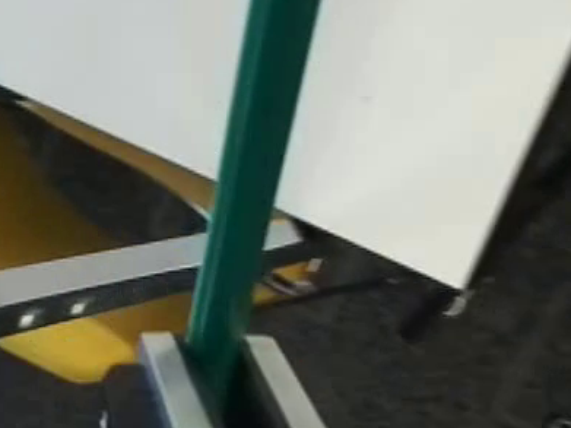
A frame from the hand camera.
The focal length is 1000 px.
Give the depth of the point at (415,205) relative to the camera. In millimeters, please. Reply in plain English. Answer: The point at (415,205) appears at a camera distance of 694 mm.
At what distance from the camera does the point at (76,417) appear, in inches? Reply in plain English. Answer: The point at (76,417) has a depth from the camera of 71.7 in.
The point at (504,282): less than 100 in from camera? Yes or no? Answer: Yes.
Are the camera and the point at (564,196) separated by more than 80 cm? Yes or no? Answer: Yes.
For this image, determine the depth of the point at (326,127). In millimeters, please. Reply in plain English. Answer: The point at (326,127) is at a depth of 720 mm.
